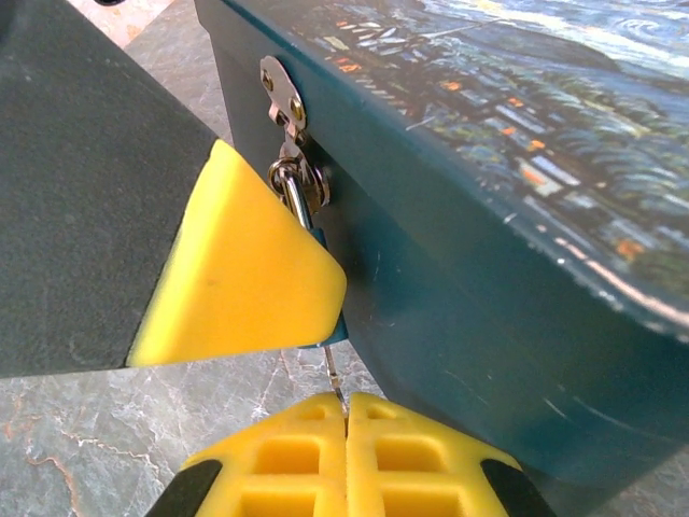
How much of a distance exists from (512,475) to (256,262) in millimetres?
50

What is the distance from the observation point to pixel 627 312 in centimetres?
3.7

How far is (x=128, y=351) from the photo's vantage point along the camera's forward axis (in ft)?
0.193

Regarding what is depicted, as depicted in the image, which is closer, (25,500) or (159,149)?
(159,149)

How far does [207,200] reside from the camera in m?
0.062

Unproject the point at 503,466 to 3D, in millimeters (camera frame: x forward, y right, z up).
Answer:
(63, 23, -32)

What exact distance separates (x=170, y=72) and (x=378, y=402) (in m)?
0.423

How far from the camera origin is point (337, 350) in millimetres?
183

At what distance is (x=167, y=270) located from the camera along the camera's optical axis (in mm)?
61

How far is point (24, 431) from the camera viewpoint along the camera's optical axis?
0.238 meters

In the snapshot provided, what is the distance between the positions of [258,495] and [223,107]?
322 mm

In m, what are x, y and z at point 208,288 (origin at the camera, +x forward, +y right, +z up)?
(0.063, -0.021, -0.005)

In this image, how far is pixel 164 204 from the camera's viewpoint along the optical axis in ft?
0.200

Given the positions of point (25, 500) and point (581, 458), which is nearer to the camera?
point (581, 458)

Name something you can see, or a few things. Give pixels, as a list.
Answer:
- key (335, 379)

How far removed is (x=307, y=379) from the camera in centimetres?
18.2

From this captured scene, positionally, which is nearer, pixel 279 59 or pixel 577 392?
pixel 577 392

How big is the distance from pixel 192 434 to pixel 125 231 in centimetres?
16.3
